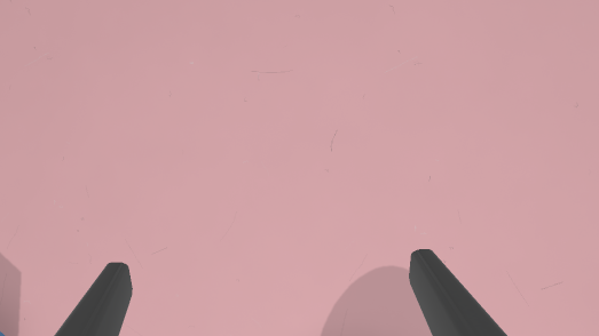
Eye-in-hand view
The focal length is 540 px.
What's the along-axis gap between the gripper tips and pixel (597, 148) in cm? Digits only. 15.0
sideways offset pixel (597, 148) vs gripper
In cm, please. right 18.6
